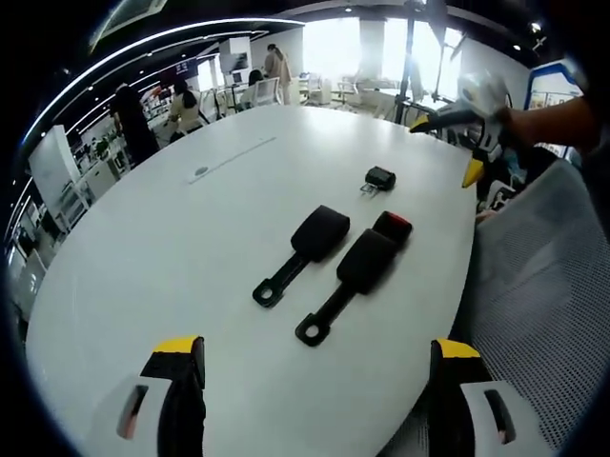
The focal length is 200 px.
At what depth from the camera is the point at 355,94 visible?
3399mm

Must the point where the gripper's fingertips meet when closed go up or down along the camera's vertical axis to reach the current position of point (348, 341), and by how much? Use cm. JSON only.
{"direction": "down", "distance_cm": 4.3}

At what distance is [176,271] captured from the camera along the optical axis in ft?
0.764

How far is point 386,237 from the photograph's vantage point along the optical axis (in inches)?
9.27

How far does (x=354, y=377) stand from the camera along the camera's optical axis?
0.161 metres

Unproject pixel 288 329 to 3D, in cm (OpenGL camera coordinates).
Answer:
(-2.7, -9.2, -19.4)

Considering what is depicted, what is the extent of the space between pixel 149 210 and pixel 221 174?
186 millimetres

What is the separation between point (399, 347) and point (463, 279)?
142 millimetres

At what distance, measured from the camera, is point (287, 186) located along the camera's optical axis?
0.350m

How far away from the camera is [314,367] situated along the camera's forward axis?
0.169 metres

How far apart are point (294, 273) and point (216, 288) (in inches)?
3.87

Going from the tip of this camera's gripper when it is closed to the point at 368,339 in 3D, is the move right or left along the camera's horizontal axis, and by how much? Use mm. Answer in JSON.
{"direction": "right", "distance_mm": 53}

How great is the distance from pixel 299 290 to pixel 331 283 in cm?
3.7

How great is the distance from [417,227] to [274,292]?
0.232 m

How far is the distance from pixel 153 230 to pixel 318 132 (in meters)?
0.499

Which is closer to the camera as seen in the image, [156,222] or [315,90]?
[156,222]

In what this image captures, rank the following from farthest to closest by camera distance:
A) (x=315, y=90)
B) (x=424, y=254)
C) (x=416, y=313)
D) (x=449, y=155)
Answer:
(x=315, y=90), (x=449, y=155), (x=424, y=254), (x=416, y=313)

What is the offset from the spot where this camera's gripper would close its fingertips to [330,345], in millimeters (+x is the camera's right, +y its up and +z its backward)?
(13, -46, -68)

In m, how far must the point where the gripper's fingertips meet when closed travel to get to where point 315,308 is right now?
0.095

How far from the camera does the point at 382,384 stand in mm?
154

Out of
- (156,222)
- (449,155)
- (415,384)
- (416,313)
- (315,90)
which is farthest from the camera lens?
(315,90)

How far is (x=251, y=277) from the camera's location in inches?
9.17

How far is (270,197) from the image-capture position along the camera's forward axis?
1.086 ft

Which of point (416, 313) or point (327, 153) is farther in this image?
point (327, 153)

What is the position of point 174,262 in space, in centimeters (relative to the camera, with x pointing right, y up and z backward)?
(-20.4, -3.0, -24.2)

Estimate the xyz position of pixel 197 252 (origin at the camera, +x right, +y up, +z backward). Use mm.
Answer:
(-168, -16, -255)

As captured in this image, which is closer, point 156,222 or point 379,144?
point 156,222
